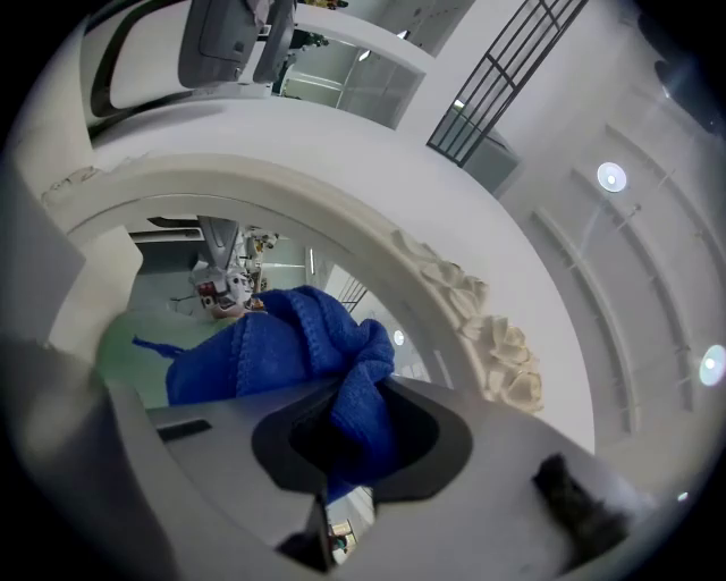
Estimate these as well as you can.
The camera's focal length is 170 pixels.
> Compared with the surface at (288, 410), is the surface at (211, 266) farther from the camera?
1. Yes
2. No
1. Yes
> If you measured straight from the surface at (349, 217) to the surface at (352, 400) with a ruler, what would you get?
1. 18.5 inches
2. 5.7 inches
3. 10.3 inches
2. 5.7 inches
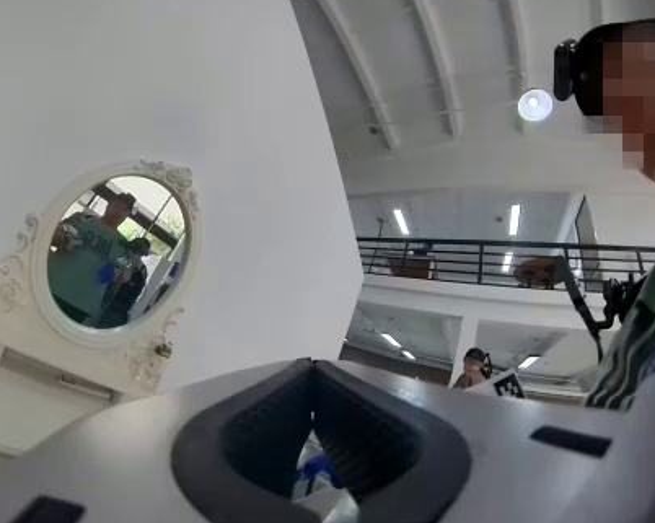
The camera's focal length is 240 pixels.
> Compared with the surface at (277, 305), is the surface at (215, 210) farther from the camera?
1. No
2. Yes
1. No
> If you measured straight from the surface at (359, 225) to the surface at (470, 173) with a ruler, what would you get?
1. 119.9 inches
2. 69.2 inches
1. 119.9 inches
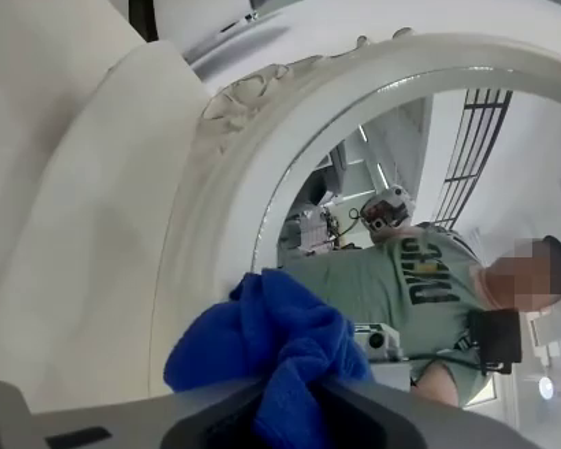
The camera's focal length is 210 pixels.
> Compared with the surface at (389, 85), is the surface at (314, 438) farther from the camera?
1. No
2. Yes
1. No
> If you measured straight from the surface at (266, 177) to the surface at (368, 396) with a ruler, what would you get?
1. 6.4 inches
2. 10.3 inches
1. 6.4 inches
